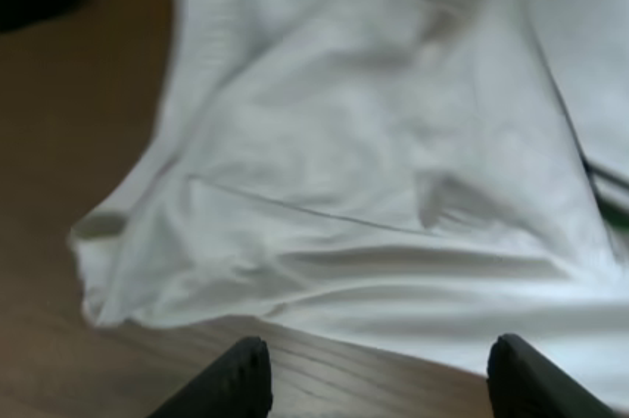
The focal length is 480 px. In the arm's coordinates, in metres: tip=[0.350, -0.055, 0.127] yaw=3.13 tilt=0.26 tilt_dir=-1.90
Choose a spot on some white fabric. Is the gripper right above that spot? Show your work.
White fabric: pixel (352, 199)
Spot straight below the gripper: (356, 204)
Offset right in the picture: about -0.002 m
Offset up in the picture: about 0.003 m
Picture right, in the arm's axes = (cos(yaw), sin(yaw)) = (cos(3.13), sin(3.13)) = (-1.000, 0.012)
Picture up, in the arm's axes = (-sin(yaw), cos(yaw)) = (-0.012, -1.000)
Move = offset right * picture right + offset up * picture up = -0.002 * (-1.000, 0.012) + 0.003 * (-0.012, -1.000) = (0.002, -0.003) m
Target = tip + move = (0.350, -0.055) + (0.002, -0.003) = (0.352, -0.058) m
Distance to move = sqrt(0.002^2 + (-0.003)^2) = 0.004 m
Lined up (within 0.02 m)? 0.004 < 0.02, so yes
